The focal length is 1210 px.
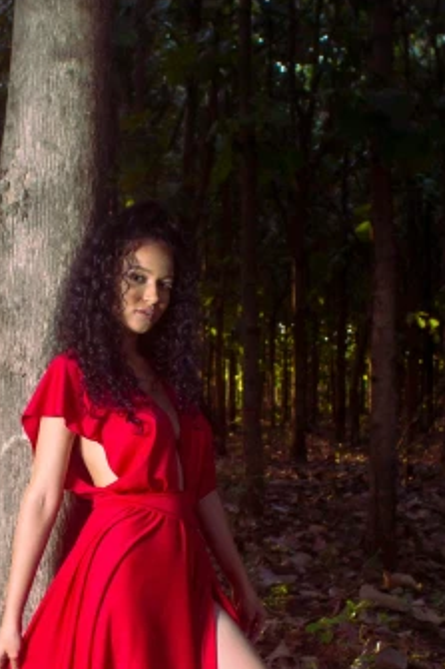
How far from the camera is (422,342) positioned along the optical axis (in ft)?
70.4

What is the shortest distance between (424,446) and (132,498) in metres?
14.3

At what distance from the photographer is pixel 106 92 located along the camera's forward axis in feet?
12.5

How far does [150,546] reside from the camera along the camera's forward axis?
314cm

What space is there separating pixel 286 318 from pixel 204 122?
13067 millimetres

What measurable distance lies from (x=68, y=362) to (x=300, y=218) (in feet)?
35.8

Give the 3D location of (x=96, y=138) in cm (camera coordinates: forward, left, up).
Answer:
(376, 39, 59)

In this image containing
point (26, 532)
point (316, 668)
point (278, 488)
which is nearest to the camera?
point (26, 532)

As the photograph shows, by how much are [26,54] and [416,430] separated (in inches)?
650

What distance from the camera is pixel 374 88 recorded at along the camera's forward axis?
21.8ft

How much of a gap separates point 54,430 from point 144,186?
24.2 ft

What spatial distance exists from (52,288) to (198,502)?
30.8 inches

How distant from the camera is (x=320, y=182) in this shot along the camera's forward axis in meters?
19.0

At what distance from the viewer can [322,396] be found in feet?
115

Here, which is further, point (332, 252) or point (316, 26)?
point (332, 252)

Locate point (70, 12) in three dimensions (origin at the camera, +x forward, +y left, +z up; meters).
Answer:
(3.76, 0.46, 0.96)

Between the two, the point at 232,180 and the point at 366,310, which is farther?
the point at 366,310

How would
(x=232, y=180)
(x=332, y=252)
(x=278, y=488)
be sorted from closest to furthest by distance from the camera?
(x=278, y=488)
(x=232, y=180)
(x=332, y=252)

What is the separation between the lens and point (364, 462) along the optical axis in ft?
48.8

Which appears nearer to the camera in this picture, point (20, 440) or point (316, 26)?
point (20, 440)

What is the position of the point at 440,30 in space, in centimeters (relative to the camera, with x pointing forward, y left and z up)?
(1435, -242, 338)

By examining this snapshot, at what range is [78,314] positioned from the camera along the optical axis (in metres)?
3.38

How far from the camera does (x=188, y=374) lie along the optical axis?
11.5 feet
